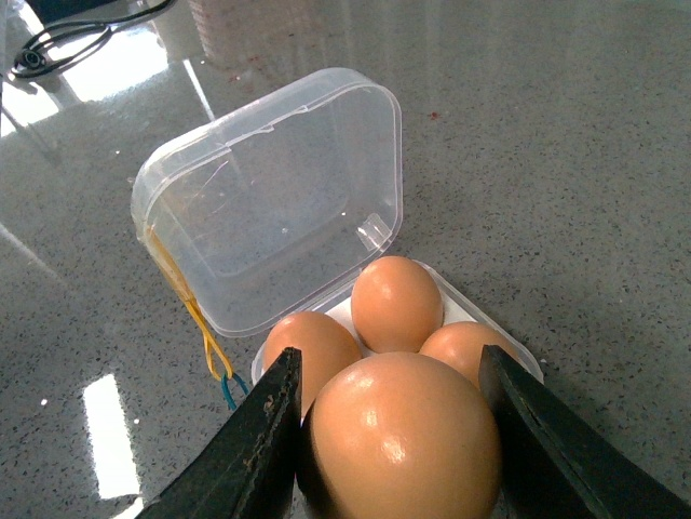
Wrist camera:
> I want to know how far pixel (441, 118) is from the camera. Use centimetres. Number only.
36.5
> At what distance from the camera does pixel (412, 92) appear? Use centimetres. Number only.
40.5
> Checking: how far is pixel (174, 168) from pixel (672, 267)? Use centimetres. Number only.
23.9
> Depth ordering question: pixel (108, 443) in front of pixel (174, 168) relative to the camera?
no
